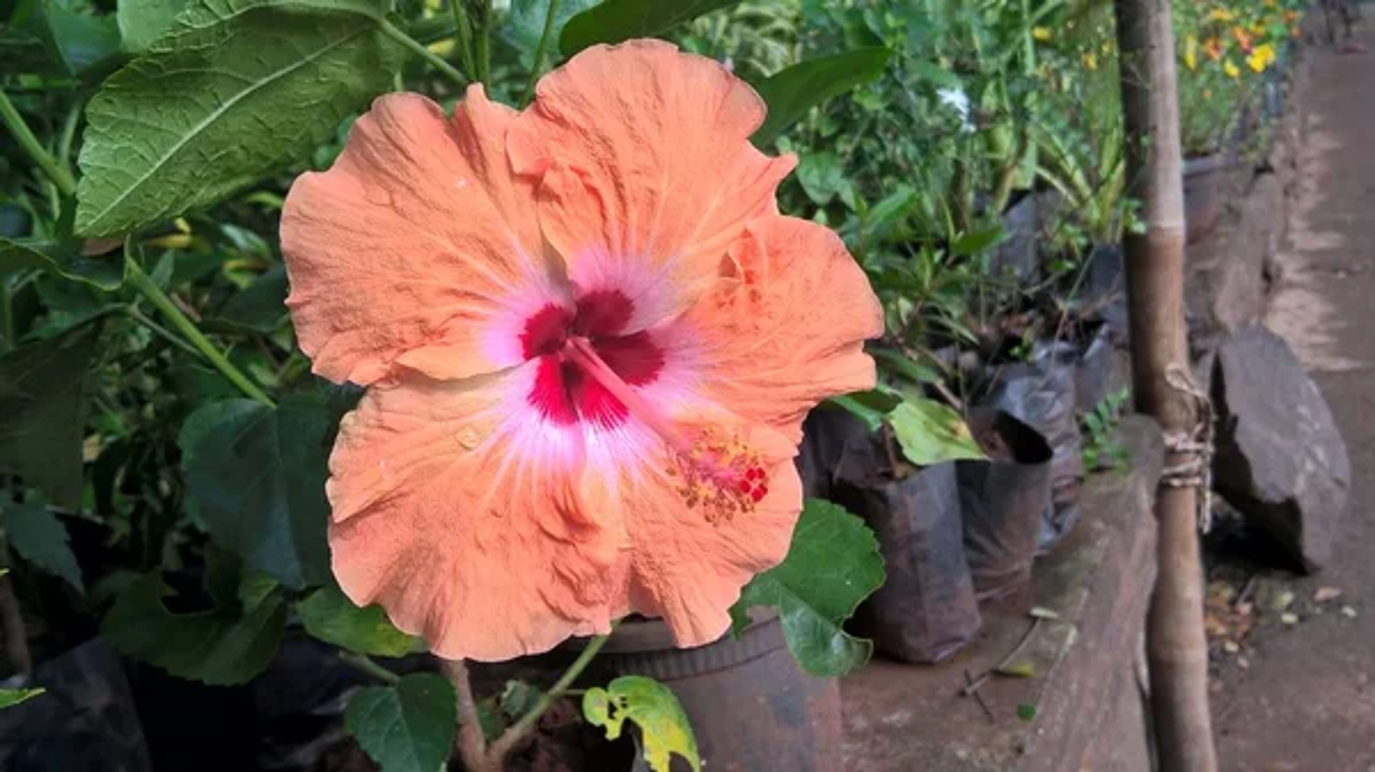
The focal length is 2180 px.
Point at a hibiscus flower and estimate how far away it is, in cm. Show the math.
Location: (567, 353)
Edge pixels: (503, 656), (635, 42)
Apparent span = sqrt((635 - 503)^2 + (656 - 42)^2) = 628 px
Physical span: about 15.2 cm
Distance from the camera = focal length * physical span / apparent span = 2180 * 15.2 / 628 = 52.8 cm
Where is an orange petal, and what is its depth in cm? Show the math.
Location: (413, 243)
Edge pixels: (354, 381), (480, 88)
Apparent span = sqrt((480 - 354)^2 + (381 - 88)^2) = 319 px
Physical span: about 7.4 cm
Distance from the camera = focal length * physical span / apparent span = 2180 * 7.4 / 319 = 50.6 cm
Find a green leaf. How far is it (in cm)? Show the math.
Location: (264, 482)
Edge pixels: (234, 399), (303, 585)
Apparent span = sqrt((303 - 234)^2 + (585 - 399)^2) = 198 px
Physical span: about 5.7 cm
Distance from the camera = focal length * physical span / apparent span = 2180 * 5.7 / 198 = 62.8 cm
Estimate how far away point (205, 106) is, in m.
0.517
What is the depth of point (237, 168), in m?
0.534
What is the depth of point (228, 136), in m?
0.526
